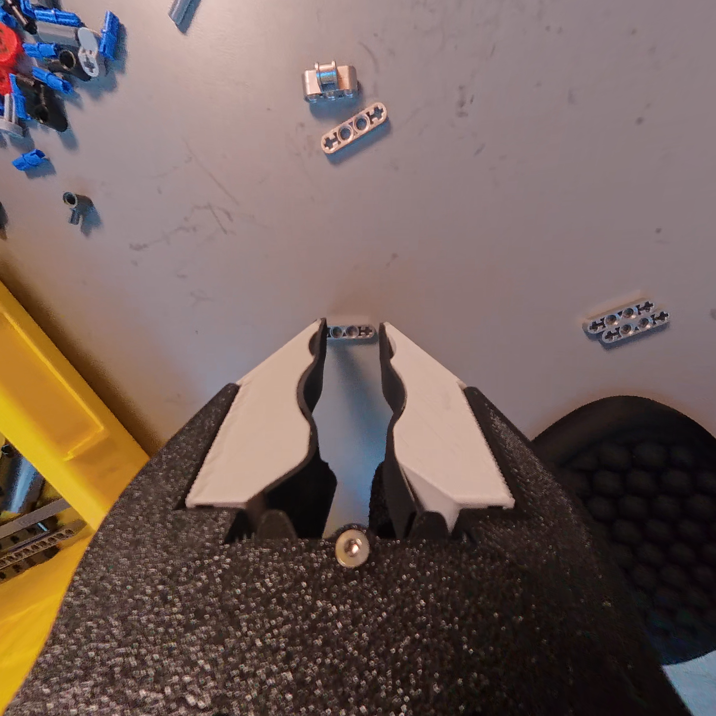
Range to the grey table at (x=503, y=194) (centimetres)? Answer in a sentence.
Seen from the camera, the grey table at (x=503, y=194) lies at a depth of 13.9 centimetres.

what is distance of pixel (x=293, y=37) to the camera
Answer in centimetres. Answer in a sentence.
Looking through the camera, pixel (x=293, y=37) is about 12.7 centimetres away.

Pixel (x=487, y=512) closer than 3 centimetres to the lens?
No

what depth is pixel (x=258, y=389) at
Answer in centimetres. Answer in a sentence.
The camera sees pixel (x=258, y=389) at a depth of 9.4 centimetres.

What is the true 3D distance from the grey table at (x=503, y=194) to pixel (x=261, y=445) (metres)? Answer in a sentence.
The segment joining the grey table at (x=503, y=194) and pixel (x=261, y=445) has a length of 0.149 metres.

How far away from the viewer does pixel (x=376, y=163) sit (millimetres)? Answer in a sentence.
The z-distance from the camera to pixel (x=376, y=163) is 139 millimetres.

